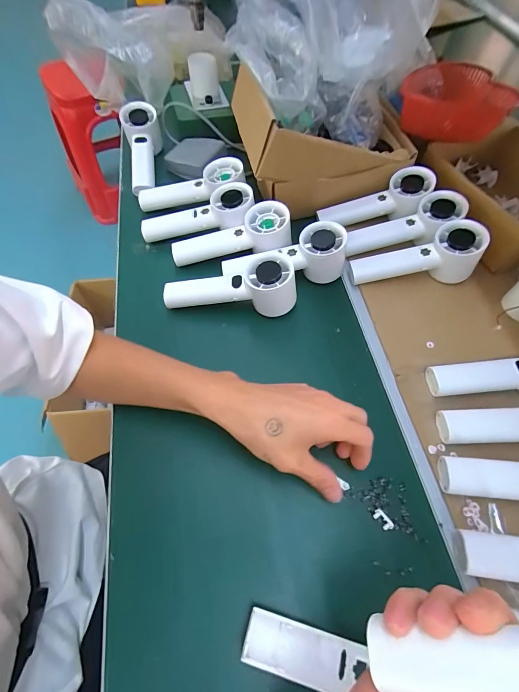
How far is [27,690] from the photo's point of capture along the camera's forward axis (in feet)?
1.064

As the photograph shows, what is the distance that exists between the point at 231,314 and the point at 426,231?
0.276 metres

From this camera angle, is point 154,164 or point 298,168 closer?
point 298,168

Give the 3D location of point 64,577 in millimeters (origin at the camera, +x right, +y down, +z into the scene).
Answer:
(-224, 267, 373)

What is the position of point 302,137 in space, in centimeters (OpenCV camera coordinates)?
(4.9, -23.8, 38.1)

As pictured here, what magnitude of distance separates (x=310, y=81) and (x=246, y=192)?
13.5 cm

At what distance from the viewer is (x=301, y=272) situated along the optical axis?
1.433ft

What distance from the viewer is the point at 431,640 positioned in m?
0.155

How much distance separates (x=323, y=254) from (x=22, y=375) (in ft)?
1.071

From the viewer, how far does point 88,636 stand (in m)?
0.392

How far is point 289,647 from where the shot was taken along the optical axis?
253 mm

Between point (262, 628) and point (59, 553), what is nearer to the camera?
point (262, 628)

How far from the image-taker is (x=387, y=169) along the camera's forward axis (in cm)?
44.5

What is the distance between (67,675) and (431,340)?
56.0cm

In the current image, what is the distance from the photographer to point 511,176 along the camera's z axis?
21.49 inches

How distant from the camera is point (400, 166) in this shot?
0.450 metres

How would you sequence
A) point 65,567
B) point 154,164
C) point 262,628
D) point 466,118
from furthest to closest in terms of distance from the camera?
point 154,164, point 466,118, point 65,567, point 262,628

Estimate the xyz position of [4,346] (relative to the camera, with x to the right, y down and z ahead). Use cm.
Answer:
(-17.6, 0.1, 22.8)

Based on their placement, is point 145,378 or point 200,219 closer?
point 145,378

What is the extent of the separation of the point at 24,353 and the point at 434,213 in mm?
472

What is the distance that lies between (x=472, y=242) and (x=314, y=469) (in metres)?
0.327

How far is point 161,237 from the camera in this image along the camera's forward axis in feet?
1.528

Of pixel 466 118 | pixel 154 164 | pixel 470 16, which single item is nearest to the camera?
pixel 466 118
